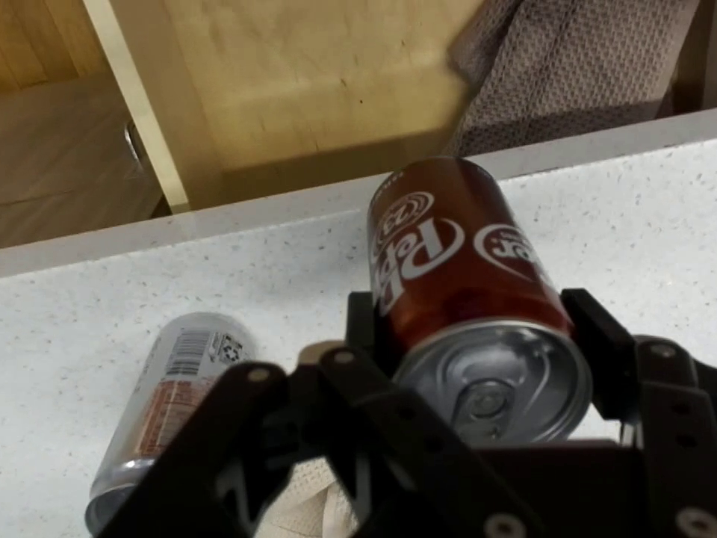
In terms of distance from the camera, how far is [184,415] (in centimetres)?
23.4

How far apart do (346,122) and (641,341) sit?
0.995 feet

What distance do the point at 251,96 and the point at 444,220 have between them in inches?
10.45

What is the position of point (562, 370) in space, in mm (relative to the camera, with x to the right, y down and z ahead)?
(51, 26, 138)

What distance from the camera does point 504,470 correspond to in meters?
0.092

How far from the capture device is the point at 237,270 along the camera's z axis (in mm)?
274

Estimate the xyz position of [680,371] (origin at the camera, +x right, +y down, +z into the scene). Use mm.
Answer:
(69, 22, 117)

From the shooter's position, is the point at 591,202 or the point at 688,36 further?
the point at 688,36

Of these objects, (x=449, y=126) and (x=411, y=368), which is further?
(x=449, y=126)

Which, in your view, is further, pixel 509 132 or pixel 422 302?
pixel 509 132

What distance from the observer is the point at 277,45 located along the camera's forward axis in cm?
36.9

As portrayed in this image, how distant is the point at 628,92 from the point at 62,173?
0.459 metres

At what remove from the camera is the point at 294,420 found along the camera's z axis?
0.382 feet

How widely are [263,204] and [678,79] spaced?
0.961 ft

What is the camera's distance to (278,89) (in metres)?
0.384

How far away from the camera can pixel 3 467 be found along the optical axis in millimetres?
342

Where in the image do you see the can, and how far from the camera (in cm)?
(461, 255), 14.9 cm

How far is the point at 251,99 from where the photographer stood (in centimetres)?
38.6
